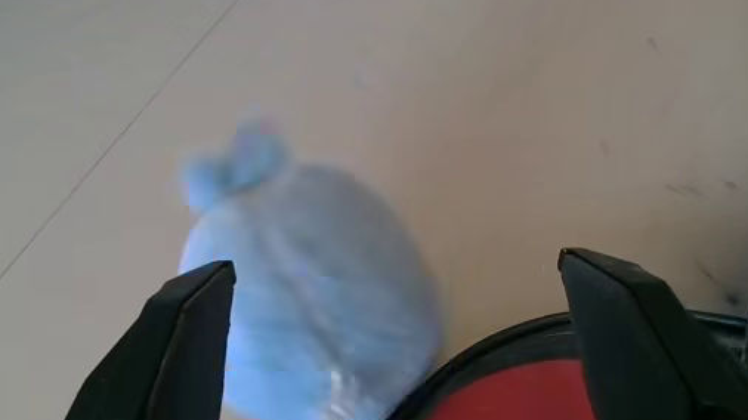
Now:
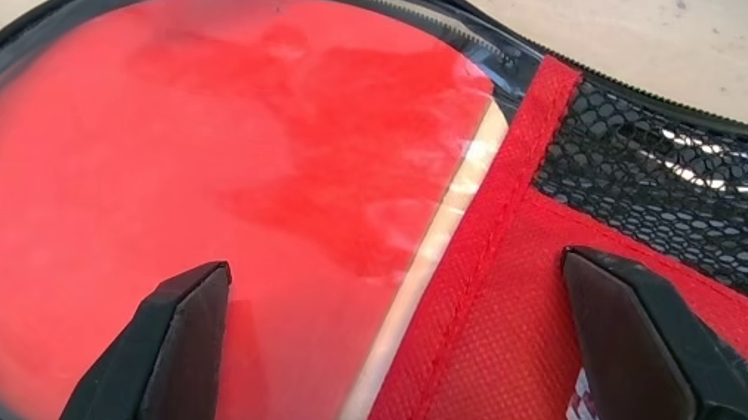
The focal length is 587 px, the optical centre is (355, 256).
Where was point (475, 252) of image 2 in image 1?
out of view
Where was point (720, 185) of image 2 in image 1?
out of view
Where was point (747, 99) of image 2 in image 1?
out of view
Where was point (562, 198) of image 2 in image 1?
out of view
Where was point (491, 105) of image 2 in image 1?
out of view
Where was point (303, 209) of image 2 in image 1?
out of view
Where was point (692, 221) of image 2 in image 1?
out of view
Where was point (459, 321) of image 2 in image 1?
out of view
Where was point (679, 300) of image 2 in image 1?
on the gripper
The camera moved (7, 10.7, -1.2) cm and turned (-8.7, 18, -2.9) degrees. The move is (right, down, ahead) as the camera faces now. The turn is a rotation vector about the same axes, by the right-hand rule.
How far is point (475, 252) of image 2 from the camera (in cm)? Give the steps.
Same point in image 1: out of view, so can't triangulate
Depth ≈ 12.7 cm
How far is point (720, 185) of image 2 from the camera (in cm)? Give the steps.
Same point in image 1: out of view, so can't triangulate
Depth ≈ 13.6 cm
